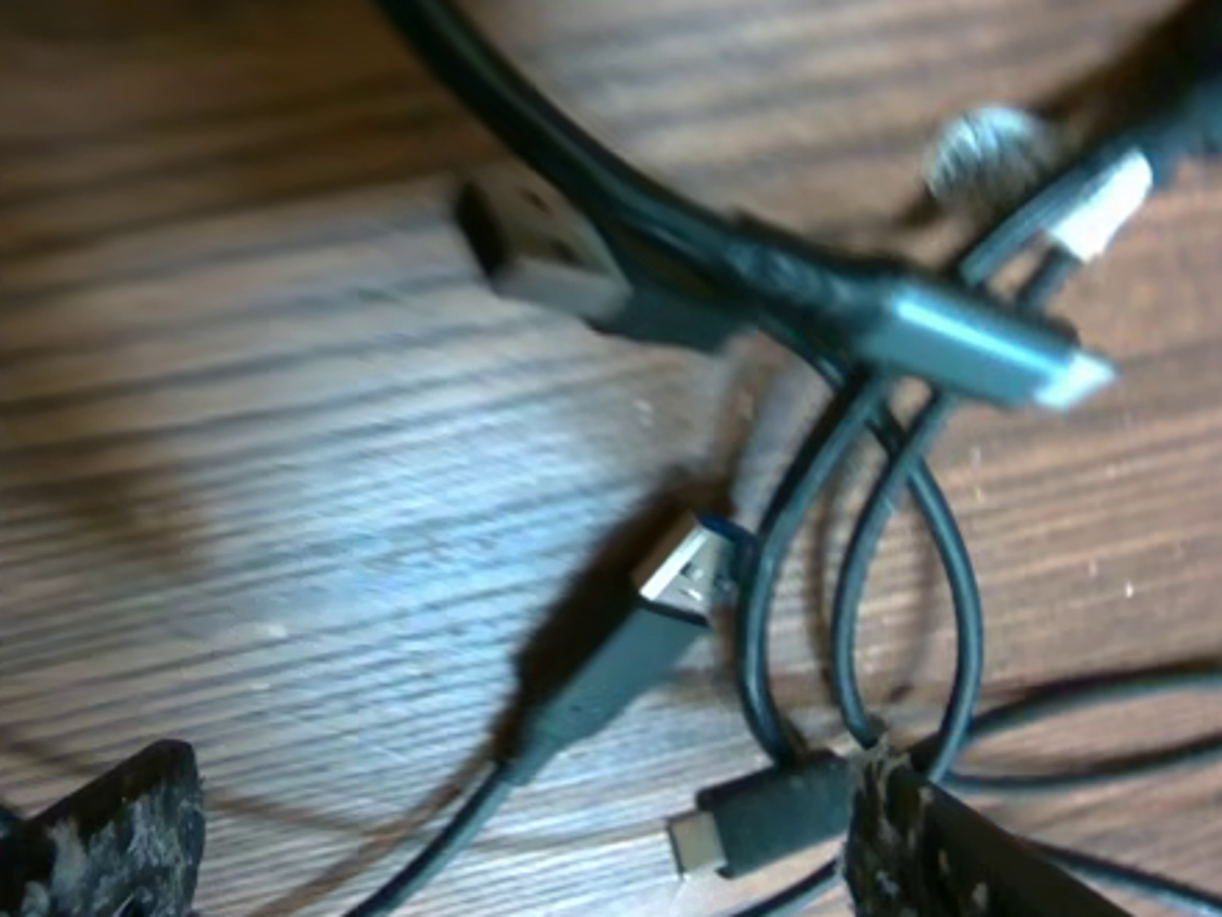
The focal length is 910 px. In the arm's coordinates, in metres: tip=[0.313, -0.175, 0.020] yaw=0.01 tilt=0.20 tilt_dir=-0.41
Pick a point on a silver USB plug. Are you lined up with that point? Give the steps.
Silver USB plug: at (681, 576)
Spot straight below the gripper: (492, 617)
Offset right in the picture ≈ 0.023 m
Offset up in the picture ≈ 0.008 m
Picture right, in the arm's axes = (cos(yaw), sin(yaw)) = (cos(0.01), sin(0.01)) = (1.000, 0.010)
Picture up, in the arm's axes = (-sin(yaw), cos(yaw)) = (-0.010, 1.000)
Move = offset right × picture right + offset up × picture up = 0.023 × (1.000, 0.010) + 0.008 × (-0.010, 1.000) = (0.023, 0.008) m
Goal = tip + move = (0.313, -0.175) + (0.023, 0.008) = (0.336, -0.167) m
Distance to move = √(0.023² + 0.008²) = 0.024 m
Lined up (within 0.02 m)? 0.024 ≥ 0.02, so no
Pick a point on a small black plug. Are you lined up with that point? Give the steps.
Small black plug: at (729, 829)
Spot straight below the gripper: (492, 617)
Offset right in the picture ≈ 0.035 m
Offset up in the picture ≈ -0.039 m
Picture right, in the arm's axes = (cos(yaw), sin(yaw)) = (cos(0.01), sin(0.01)) = (1.000, 0.010)
Picture up, in the arm's axes = (-sin(yaw), cos(yaw)) = (-0.010, 1.000)
Move = offset right × picture right + offset up × picture up = 0.035 × (1.000, 0.010) + (-0.039) × (-0.010, 1.000) = (0.035, -0.039) m
Goal = tip + move = (0.313, -0.175) + (0.035, -0.039) = (0.348, -0.214) m
Distance to move = √(0.035² + (-0.039)²) = 0.052 m
Lined up (within 0.02 m)? 0.052 ≥ 0.02, so no
